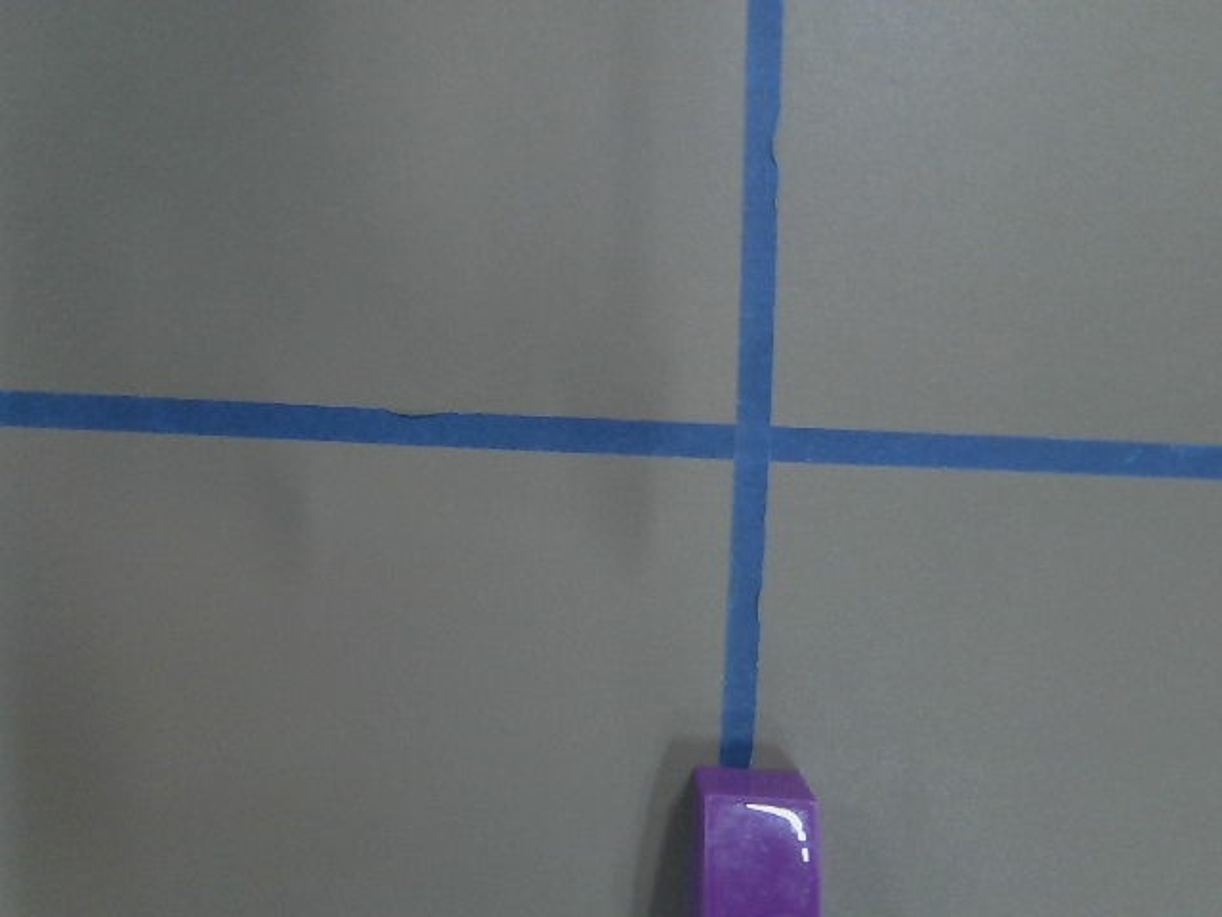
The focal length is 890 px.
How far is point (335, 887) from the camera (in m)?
0.25
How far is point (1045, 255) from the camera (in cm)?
25.1
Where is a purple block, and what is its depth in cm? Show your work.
Position in the image: (757, 831)
Opposite edges: (697, 842), (816, 842)
Size in the image = 816 − 697 = 119 px
Physical size ≈ 3.1 cm
Distance = focal length × physical size / size in the image = 890 × 3.1 / 119 = 23.2 cm
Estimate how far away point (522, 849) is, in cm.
25.5
